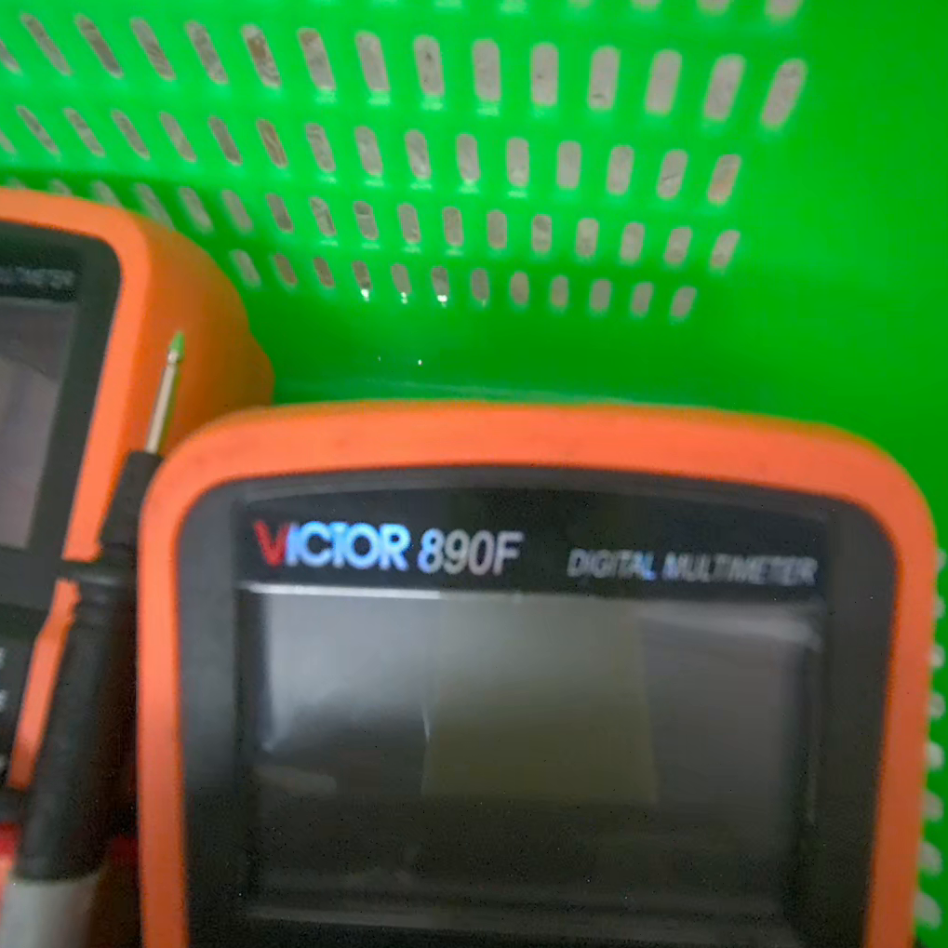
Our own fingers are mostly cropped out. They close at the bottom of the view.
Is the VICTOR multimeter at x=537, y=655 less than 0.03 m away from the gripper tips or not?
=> no
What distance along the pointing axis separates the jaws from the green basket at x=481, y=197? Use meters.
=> 0.067 m
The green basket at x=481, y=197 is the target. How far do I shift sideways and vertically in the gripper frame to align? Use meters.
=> 0.009 m left and 0.089 m up
